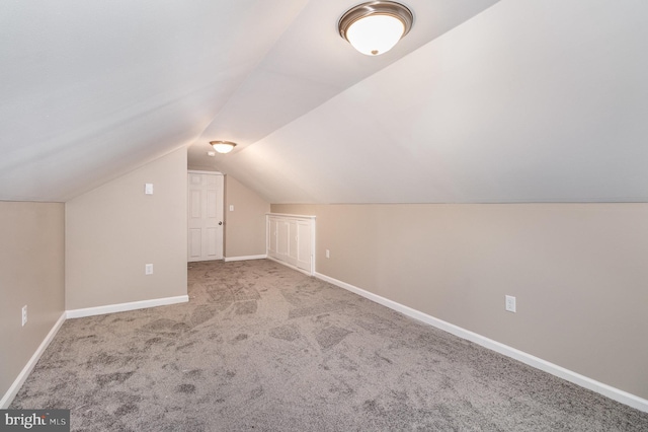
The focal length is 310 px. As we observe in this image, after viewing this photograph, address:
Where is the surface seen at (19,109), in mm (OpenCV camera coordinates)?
(-874, -307, 883)

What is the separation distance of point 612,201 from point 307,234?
3940 mm

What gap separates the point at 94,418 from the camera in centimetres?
171

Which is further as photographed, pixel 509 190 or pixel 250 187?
pixel 250 187

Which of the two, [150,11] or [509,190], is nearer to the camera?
[150,11]

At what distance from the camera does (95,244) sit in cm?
337

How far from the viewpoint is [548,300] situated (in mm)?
2240

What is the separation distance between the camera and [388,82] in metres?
1.98

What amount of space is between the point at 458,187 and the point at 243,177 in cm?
453

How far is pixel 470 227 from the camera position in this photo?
108 inches

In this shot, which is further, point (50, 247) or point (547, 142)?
point (50, 247)

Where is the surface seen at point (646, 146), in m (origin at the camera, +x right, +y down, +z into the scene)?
(1.59, -0.34, 1.52)

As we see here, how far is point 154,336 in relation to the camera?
2814mm

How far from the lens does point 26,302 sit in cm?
216

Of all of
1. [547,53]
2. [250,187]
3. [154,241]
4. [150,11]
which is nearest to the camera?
[150,11]

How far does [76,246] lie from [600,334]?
4.65m

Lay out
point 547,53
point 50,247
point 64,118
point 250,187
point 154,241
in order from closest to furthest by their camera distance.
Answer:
point 64,118
point 547,53
point 50,247
point 154,241
point 250,187

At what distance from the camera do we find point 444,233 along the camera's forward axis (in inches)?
117

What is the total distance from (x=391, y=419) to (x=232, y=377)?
1.09 m

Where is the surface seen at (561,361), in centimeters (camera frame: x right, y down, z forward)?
(167, 102, 217)

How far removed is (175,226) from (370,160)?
8.20ft

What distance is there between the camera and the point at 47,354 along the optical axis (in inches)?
95.7

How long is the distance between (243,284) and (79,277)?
198cm
